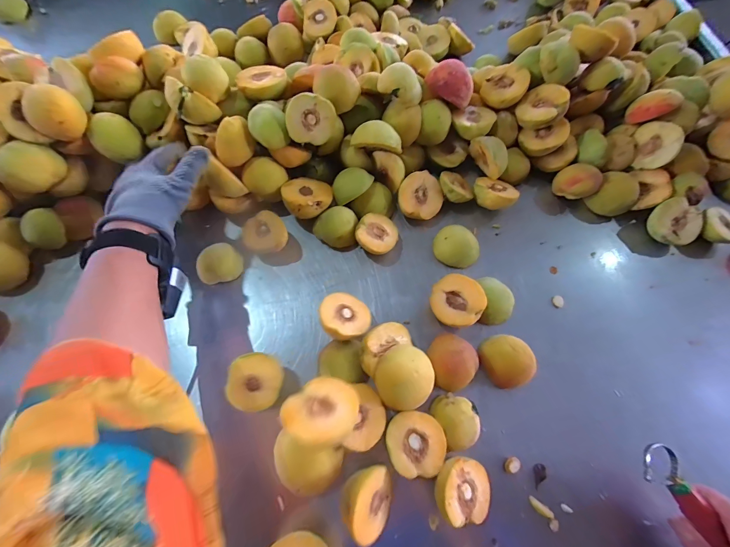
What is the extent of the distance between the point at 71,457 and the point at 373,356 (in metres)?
0.236

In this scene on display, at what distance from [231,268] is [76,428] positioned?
9.53 inches

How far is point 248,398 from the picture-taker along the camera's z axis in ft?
1.055

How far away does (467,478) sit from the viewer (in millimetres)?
299

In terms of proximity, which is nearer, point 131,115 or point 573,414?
point 573,414

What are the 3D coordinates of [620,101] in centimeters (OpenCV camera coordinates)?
(35.9, -24.2, 43.7)

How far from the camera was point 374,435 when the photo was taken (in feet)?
1.023

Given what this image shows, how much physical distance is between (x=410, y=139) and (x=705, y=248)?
0.418 metres

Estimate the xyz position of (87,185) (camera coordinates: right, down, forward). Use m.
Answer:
(-0.374, -0.119, 0.418)

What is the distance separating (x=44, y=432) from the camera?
16.8 cm

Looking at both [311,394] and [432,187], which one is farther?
[432,187]

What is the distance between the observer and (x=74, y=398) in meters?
0.180

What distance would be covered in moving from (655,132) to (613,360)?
11.70 inches

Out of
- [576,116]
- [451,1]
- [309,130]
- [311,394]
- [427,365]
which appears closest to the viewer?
[311,394]

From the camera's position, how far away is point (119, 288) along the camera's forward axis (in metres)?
0.245

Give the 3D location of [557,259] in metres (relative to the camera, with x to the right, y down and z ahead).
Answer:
(0.263, -0.019, 0.426)

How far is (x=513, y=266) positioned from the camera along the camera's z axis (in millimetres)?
420

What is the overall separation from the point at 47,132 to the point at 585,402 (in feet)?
2.292

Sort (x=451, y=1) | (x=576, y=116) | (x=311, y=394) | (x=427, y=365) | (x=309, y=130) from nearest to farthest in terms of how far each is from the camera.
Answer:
(x=311, y=394)
(x=427, y=365)
(x=309, y=130)
(x=576, y=116)
(x=451, y=1)

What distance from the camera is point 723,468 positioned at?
1.093 feet

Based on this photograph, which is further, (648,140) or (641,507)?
(648,140)

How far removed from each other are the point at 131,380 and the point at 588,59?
60.3cm

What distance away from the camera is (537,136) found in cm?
43.3
